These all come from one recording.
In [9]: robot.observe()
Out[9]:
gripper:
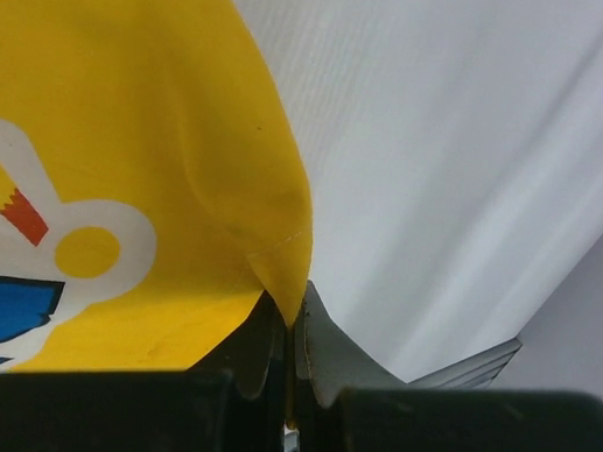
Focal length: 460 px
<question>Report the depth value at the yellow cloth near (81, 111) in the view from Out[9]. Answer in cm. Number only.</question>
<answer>12.0</answer>
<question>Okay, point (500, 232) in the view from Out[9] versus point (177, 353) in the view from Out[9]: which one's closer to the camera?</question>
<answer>point (177, 353) in the view from Out[9]</answer>
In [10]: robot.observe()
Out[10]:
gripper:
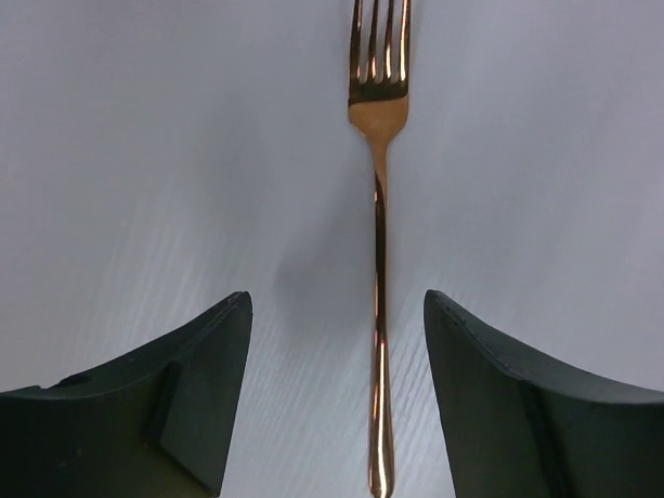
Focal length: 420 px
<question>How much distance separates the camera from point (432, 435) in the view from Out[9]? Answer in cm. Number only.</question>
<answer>3.1</answer>
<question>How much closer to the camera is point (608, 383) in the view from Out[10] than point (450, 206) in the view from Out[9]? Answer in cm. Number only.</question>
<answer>22.1</answer>
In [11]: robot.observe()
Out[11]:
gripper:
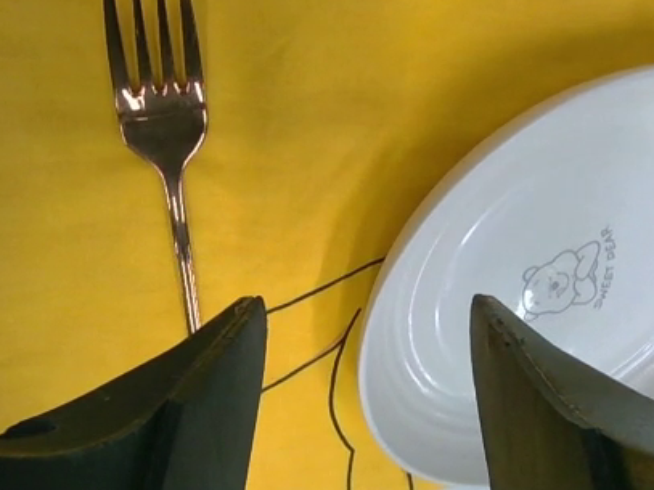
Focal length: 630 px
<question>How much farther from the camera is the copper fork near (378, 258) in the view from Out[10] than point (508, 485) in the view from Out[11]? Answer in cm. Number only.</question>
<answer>6.2</answer>
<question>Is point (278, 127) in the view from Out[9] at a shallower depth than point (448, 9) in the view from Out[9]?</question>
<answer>yes</answer>
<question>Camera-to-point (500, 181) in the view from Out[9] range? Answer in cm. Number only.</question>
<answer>30.9</answer>
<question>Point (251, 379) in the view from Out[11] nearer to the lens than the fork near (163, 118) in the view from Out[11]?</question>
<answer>yes</answer>
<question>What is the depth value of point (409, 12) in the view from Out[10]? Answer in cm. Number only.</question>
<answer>15.6</answer>
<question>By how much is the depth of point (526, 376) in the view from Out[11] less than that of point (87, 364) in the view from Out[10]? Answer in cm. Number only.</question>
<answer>7.7</answer>
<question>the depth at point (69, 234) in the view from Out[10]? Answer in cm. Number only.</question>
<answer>16.3</answer>
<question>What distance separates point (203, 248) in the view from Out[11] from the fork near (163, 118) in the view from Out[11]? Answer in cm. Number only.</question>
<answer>4.6</answer>
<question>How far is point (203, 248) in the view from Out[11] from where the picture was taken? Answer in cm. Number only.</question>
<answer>20.1</answer>
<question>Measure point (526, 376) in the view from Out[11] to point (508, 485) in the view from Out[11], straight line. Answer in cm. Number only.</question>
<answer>2.5</answer>
